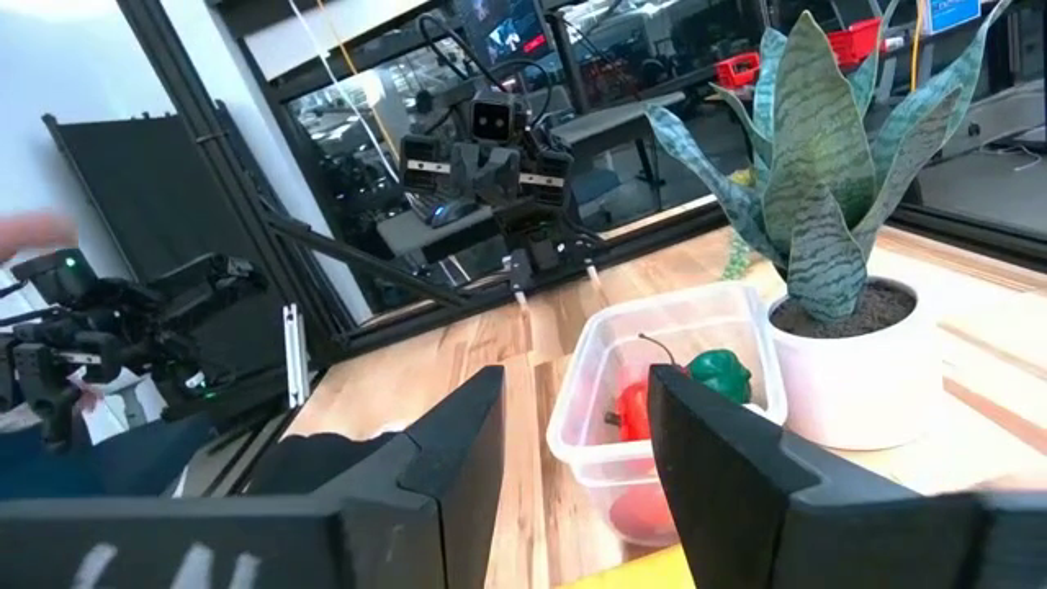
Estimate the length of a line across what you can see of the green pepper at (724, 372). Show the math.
Real span ~ 4.2 cm
Edge pixels: (696, 356), (750, 387)
Span in the image = sqrt((750 - 696)**2 + (387 - 356)**2) = 62 px
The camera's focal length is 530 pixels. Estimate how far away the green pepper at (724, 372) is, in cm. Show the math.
Distance = focal length * real span / span in the image = 530 * 4.2 / 62 = 35.9 cm
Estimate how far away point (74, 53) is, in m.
2.47
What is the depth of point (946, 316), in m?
0.39
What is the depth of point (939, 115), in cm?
26.1
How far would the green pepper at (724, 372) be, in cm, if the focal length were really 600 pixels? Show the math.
Distance = focal length * real span / span in the image = 600 * 4.2 / 62 = 40.6 cm
